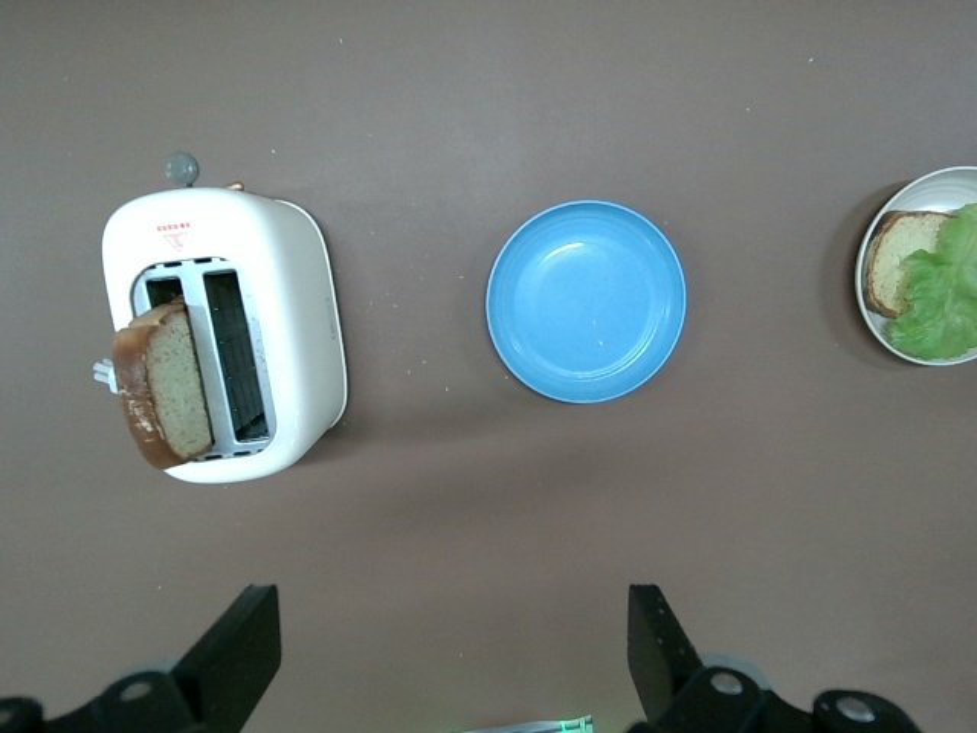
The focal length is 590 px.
From the fingertips, the distance to the slice at (154, 355) comes to 312 millimetres.
From the fingertips, the distance to the toaster at (246, 258) comes to 346 millimetres.
